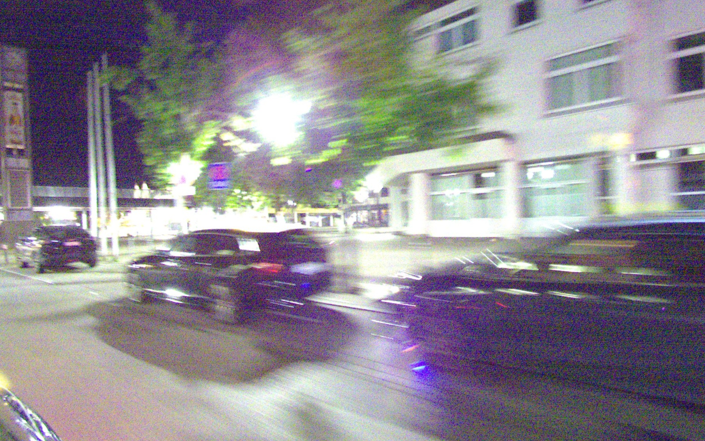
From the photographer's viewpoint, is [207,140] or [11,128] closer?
[207,140]

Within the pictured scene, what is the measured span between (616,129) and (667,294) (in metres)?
14.7

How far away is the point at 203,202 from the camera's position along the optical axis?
28.7 metres

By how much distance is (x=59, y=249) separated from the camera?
12.4 metres

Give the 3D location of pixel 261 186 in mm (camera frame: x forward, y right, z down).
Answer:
(27132, -6386, -2277)

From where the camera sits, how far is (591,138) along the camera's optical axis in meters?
15.5

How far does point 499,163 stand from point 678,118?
641 cm

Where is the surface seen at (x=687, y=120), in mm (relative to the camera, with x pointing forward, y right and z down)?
(14419, 11960, -3463)

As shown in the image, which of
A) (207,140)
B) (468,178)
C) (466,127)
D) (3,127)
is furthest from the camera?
(3,127)

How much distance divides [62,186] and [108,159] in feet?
101

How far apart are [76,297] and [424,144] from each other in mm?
7791

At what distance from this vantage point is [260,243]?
562cm

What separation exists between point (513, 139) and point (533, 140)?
2.55 ft

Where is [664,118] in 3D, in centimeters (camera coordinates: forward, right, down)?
(1485, 1152, -364)

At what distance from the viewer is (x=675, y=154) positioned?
14771 millimetres

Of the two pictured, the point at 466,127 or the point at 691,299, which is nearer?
the point at 691,299

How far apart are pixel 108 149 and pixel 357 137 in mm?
12713

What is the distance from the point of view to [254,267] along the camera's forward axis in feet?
17.6

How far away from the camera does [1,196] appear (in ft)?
113

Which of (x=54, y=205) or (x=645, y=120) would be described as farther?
(x=54, y=205)

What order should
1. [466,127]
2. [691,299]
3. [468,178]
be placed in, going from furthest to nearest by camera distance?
1. [468,178]
2. [466,127]
3. [691,299]

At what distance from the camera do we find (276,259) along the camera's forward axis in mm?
5477

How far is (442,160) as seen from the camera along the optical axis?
60.2 feet
